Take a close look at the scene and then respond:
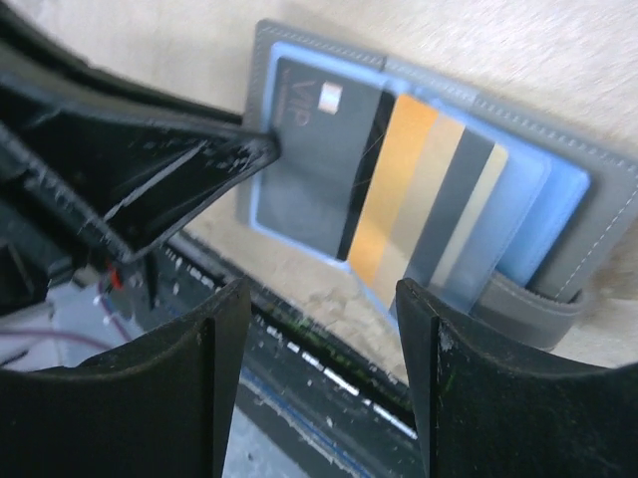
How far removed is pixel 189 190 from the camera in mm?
168

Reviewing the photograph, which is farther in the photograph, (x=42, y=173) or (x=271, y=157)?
(x=271, y=157)

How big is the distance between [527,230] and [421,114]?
5.4 cm

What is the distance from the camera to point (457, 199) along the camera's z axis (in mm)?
135

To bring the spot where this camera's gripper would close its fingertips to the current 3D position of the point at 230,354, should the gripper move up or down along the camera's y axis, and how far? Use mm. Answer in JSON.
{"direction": "down", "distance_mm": 18}

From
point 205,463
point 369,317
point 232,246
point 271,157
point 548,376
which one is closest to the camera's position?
point 548,376

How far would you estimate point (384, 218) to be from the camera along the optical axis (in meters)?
0.17

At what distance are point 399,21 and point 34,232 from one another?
0.15 meters

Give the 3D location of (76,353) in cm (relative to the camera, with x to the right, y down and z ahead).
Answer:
(-38.1, 16.6, 59.1)

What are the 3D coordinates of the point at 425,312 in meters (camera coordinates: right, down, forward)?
(0.027, 0.019, 0.107)

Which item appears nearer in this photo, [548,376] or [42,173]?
[548,376]

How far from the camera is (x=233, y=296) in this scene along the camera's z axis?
0.399 ft

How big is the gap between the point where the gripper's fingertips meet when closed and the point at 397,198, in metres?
0.05

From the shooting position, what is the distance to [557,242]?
0.413 ft

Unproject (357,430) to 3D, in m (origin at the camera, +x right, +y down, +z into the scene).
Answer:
(0.020, 0.117, 0.245)

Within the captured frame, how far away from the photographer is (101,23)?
28.0cm

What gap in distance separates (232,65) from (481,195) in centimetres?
15.4

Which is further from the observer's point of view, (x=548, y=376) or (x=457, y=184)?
(x=457, y=184)

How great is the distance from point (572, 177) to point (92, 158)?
162mm

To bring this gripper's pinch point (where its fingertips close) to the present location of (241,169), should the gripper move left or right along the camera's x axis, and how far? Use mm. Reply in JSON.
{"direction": "left", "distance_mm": 36}

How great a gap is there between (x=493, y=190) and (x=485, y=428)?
0.08 m

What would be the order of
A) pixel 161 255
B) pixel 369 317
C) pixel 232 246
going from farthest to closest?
pixel 161 255 > pixel 232 246 > pixel 369 317

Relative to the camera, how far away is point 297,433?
11.26 inches

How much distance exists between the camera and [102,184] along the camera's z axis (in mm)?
150

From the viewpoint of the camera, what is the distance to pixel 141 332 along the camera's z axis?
428 millimetres

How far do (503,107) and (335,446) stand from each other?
0.23m

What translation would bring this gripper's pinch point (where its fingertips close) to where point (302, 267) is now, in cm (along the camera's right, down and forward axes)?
(-1.2, -0.2, 8.1)
